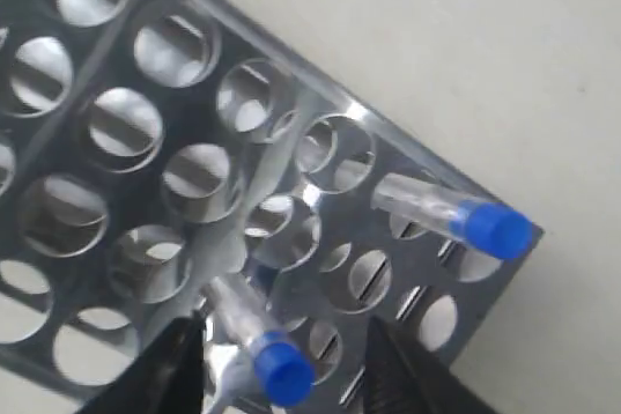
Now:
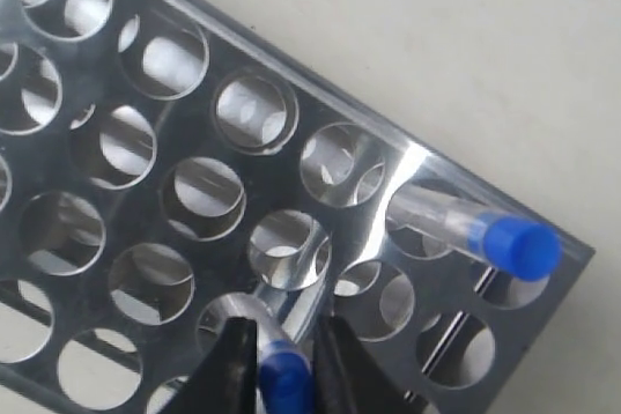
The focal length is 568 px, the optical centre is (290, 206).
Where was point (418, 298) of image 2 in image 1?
[393, 276]
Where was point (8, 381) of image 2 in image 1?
[4, 361]
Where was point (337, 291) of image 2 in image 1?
[320, 269]
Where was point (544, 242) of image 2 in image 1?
[518, 227]
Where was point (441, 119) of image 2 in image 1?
[396, 105]
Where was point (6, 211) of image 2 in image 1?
[1, 193]
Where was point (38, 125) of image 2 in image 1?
[34, 107]
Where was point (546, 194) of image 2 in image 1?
[484, 176]
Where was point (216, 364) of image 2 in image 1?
on the gripper
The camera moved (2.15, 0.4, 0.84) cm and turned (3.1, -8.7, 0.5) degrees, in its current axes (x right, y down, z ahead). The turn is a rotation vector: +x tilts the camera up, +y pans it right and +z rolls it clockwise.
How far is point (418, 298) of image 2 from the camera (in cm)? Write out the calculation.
Same point in image 1: (393, 276)
Lens distortion: small
Corrected for the turn = (393, 276) rotated by (-3.1, 8.7, -0.5) degrees = (487, 310)
Parallax in x = 487 − 418 = 69 px
Pixels from centre = 487 − 290 = 197 px
Depth = (focal length × move right − pixels from centre × move ahead) / parallax = (568 × 2.15 − 197 × 0.84) / 69 = (1221.2 − 165.48) / 69 = 1055.72 / 69 = 15.3 cm
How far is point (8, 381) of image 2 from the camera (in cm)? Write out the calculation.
Same point in image 1: (4, 361)
Lens distortion: small
Corrected for the turn = (4, 361) rotated by (-3.1, 8.7, -0.5) degrees = (103, 386)
Parallax in x = 103 − 8 = 95 px
Pixels from centre = 103 − 290 = -187 px
Depth = (focal length × move right − pixels from centre × move ahead) / parallax = (568 × 2.15 − (-187) × 0.84) / 95 = (1221.2 − (-157.08)) / 95 = 1378.28 / 95 = 14.5 cm
